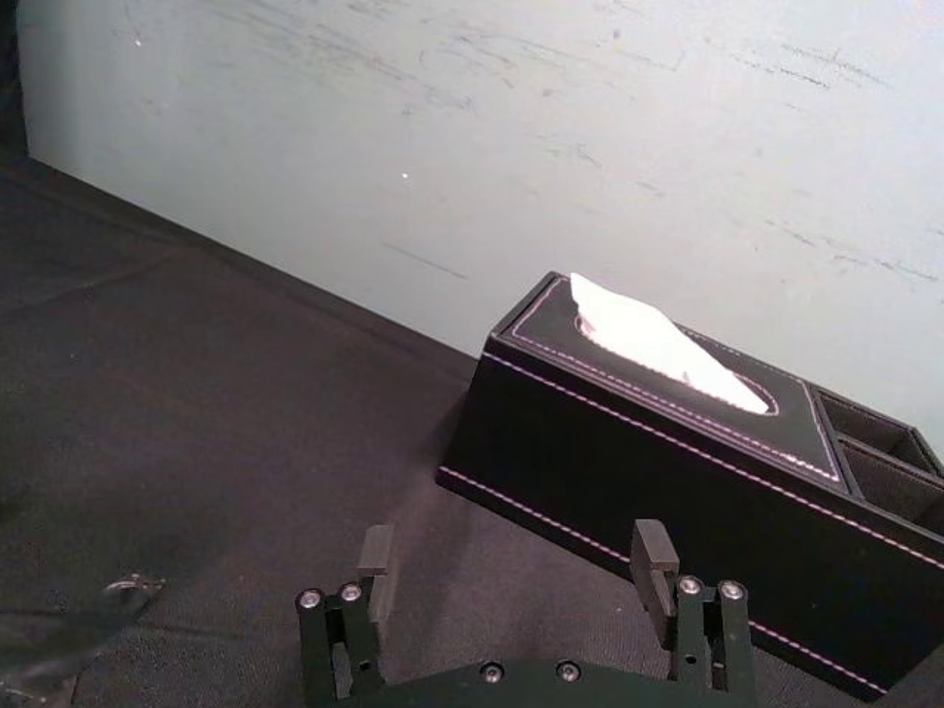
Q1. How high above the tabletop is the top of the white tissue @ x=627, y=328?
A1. 11.1 cm

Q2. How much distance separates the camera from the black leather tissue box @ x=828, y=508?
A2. 24.5 cm

